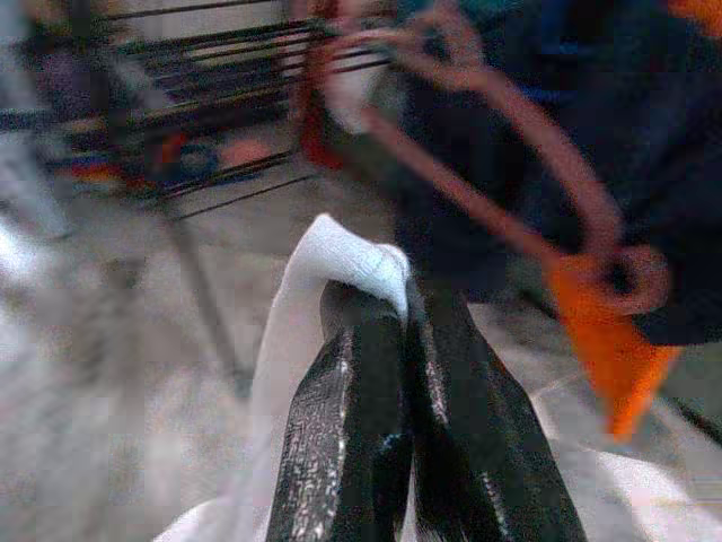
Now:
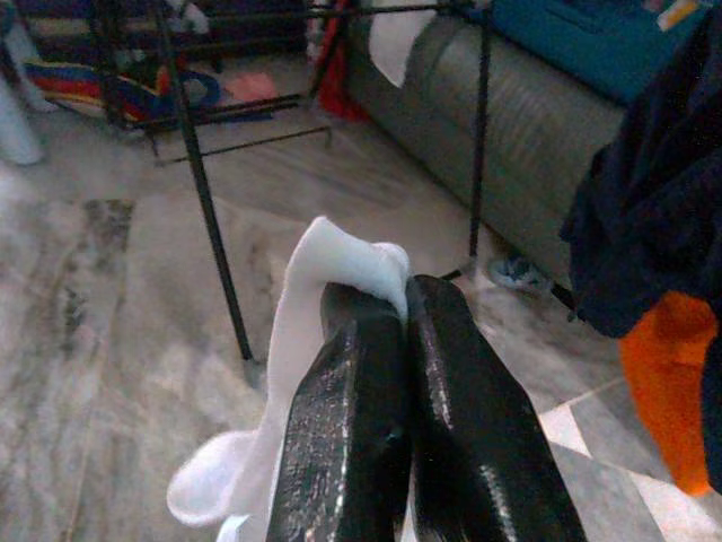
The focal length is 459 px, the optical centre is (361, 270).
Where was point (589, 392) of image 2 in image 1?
[558, 383]
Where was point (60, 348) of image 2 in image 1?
[84, 381]
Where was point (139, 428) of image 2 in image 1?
[147, 441]
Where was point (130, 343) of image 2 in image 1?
[141, 373]
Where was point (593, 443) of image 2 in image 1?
[560, 428]
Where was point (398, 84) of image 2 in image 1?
[362, 131]
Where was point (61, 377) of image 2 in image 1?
[84, 405]
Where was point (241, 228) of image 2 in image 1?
[235, 269]
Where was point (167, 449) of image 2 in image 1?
[170, 457]
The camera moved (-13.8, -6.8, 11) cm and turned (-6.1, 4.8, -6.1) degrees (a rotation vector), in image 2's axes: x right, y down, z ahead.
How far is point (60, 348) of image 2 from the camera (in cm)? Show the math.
Same point in image 1: (84, 381)
Lens distortion: small
Without the rotation = (84, 381) rotated by (6.1, -4.8, 6.1) degrees = (26, 302)
Parallax in y = 302 - 348 = -46 px
Pixels from centre = 302 - 270 = 32 px
Depth = (focal length × move down - pixels from centre × move ahead) / parallax = (459 × (-6.8) - 32 × 11) / (-46) = (-3121.2 - 352) / (-46) = -3473.2 / (-46) = 75.5 cm
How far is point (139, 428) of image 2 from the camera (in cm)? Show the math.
Same point in image 1: (147, 441)
Lens distortion: small
Without the rotation = (147, 441) rotated by (6.1, -4.8, 6.1) degrees = (91, 368)
Parallax in y = 368 - 428 = -60 px
Pixels from centre = 368 - 270 = 98 px
Depth = (focal length × move down - pixels from centre × move ahead) / parallax = (459 × (-6.8) - 98 × 11) / (-60) = (-3121.2 - 1078) / (-60) = -4199.2 / (-60) = 70.0 cm
